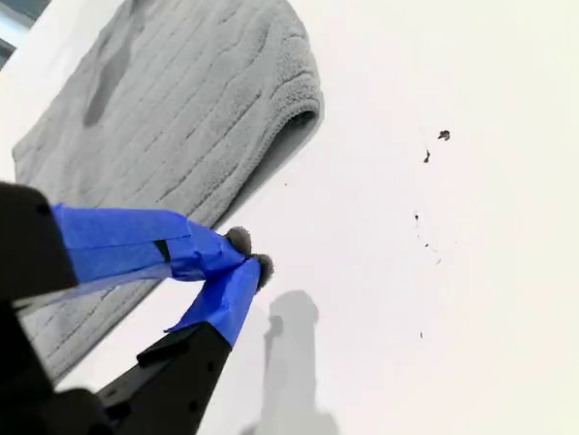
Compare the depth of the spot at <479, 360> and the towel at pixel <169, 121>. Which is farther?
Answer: The towel at pixel <169, 121>, it's more distant.
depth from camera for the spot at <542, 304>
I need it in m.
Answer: It's about 0.109 metres away.
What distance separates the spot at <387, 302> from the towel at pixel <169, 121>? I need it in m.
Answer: 0.182 metres or so.
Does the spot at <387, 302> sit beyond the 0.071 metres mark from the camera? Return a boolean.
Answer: True
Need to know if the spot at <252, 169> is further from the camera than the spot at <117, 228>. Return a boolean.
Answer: True
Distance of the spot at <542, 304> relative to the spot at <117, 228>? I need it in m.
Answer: Best guess: 0.101 metres.
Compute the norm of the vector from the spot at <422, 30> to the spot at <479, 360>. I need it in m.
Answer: 0.118 metres or so.
